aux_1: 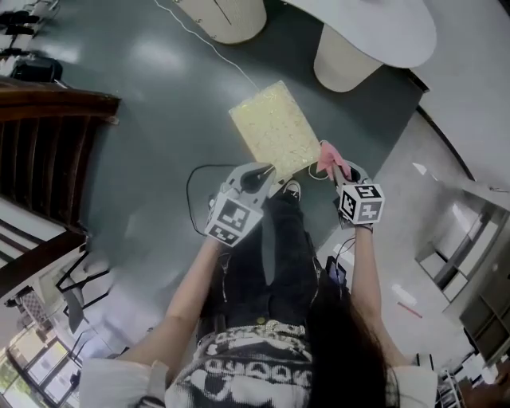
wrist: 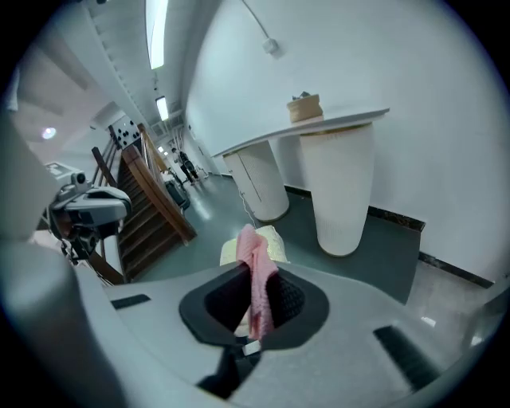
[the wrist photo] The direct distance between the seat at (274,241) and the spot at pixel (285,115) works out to 97.2 cm.
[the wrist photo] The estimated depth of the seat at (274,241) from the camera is 44.7 cm.
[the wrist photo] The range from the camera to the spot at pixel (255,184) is 95.7 cm.
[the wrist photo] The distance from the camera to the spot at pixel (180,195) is 246.1 cm.
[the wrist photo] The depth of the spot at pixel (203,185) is 361.8 cm.
